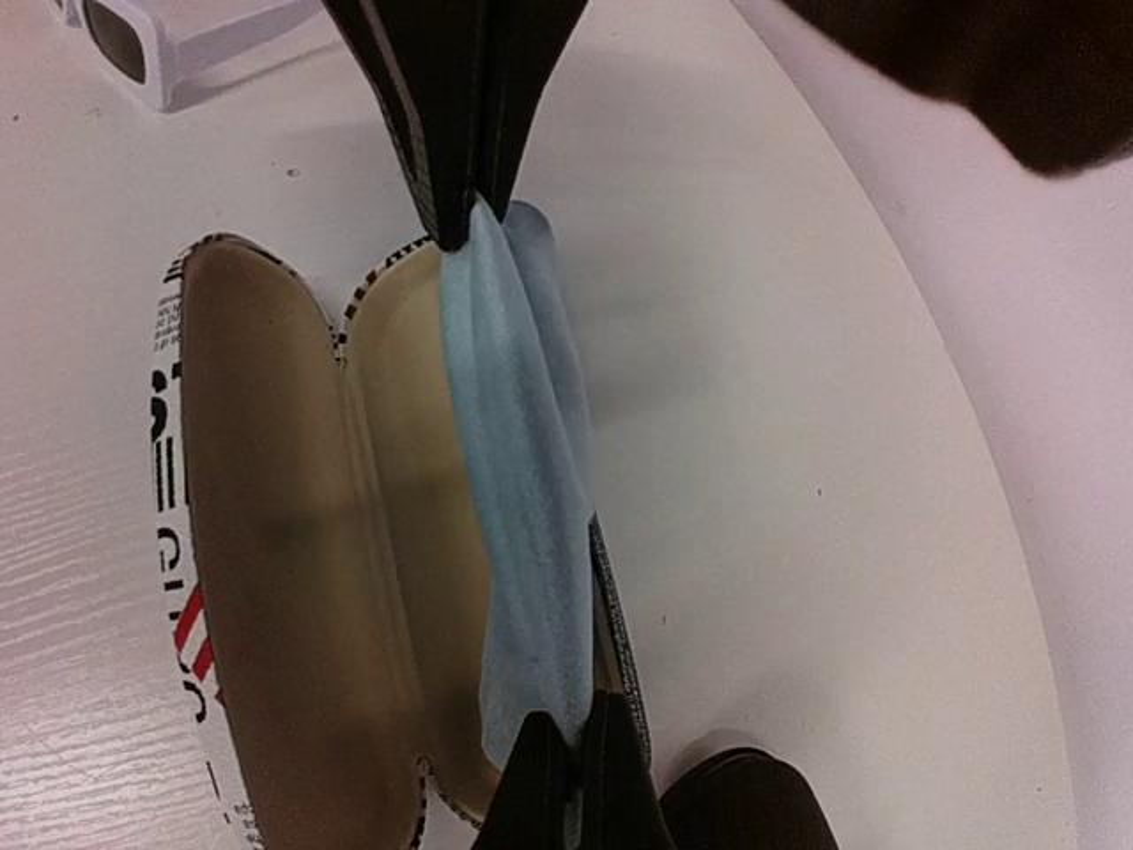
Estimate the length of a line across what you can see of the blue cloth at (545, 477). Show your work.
Real size ~ 1.9 cm
Opposite edges: (474, 485), (586, 473)
Size in pixels = sqrt((586 - 474)**2 + (485 - 473)**2) = 113 px
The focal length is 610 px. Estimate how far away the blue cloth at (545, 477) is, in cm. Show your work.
Depth = focal length * real size / size in pixels = 610 * 1.9 / 113 = 10.3 cm
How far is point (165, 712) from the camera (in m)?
0.123
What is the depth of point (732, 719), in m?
0.192
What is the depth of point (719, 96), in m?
0.332
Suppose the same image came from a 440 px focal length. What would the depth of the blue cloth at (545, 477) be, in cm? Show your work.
Depth = focal length * real size / size in pixels = 440 * 1.9 / 113 = 7.4 cm
